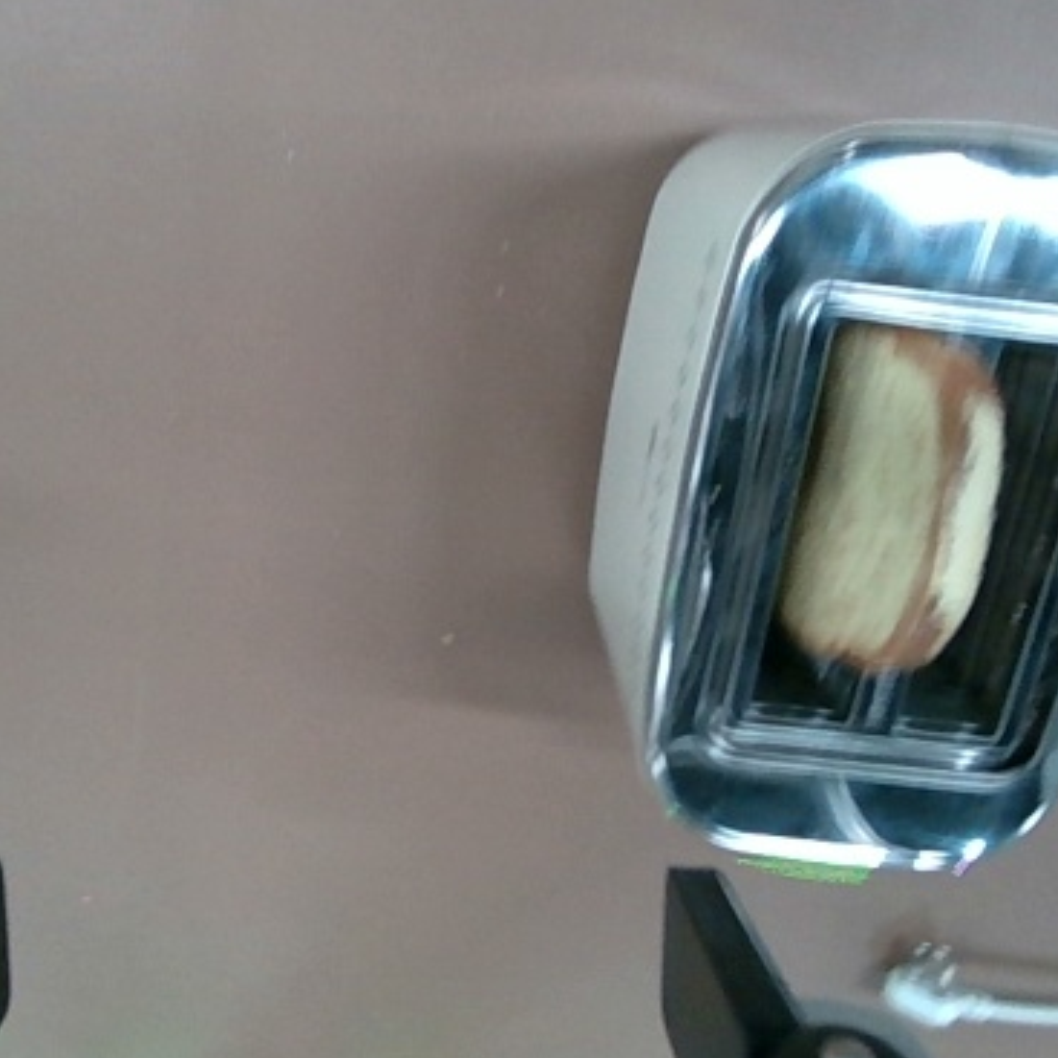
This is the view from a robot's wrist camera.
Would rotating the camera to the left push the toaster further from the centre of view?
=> yes
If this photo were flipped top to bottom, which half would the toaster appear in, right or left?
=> right
